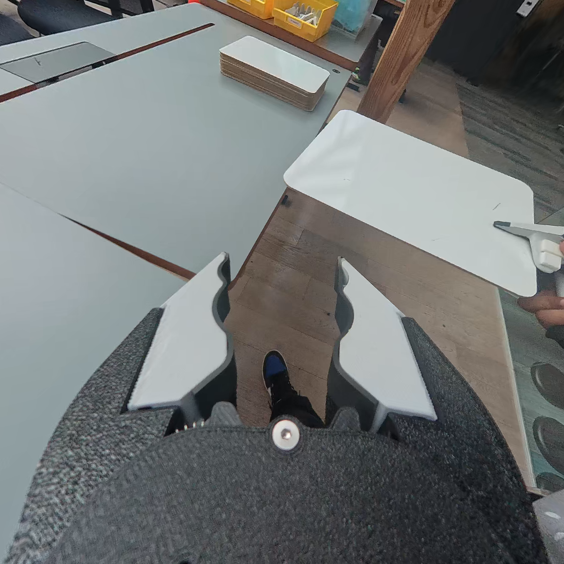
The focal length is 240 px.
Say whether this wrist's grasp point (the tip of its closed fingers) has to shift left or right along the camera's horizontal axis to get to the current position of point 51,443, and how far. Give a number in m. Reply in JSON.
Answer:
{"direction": "left", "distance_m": 0.053}

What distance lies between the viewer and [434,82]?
3999mm

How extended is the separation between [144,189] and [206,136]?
0.233 meters

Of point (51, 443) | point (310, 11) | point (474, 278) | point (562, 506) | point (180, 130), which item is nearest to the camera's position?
point (51, 443)

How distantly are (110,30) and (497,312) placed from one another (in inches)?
90.84

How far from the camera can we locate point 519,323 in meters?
1.537

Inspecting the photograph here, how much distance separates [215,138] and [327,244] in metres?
1.037

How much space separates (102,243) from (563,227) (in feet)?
1.942

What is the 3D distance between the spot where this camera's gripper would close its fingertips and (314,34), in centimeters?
132.8

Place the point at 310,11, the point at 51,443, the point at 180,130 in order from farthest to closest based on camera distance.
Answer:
1. the point at 310,11
2. the point at 180,130
3. the point at 51,443

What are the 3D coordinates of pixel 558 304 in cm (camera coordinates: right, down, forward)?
(32.3, 2.6, 27.7)

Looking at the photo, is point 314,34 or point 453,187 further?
point 314,34

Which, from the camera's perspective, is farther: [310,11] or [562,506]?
[310,11]

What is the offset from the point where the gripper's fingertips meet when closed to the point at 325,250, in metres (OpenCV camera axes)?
(0.268, -0.184, 1.319)

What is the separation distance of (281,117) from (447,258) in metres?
0.656

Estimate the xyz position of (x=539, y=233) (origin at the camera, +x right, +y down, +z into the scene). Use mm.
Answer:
(309, -58, 284)

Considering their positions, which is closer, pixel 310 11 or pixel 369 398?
pixel 369 398

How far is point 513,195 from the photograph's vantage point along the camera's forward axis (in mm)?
344

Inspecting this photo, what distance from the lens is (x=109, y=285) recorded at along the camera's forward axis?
1.024 feet

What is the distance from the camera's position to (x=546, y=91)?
475.1 centimetres

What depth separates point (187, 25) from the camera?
0.885 meters

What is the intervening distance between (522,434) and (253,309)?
1.446 meters

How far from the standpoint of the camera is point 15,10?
6.548ft

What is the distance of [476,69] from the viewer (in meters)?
4.394

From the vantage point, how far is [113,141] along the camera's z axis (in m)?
0.491

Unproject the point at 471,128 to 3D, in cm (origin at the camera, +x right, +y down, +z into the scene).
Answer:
(264.6, -213.8, 330.3)

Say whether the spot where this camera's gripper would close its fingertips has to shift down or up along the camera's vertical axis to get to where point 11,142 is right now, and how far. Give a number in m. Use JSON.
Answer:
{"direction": "up", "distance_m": 0.238}
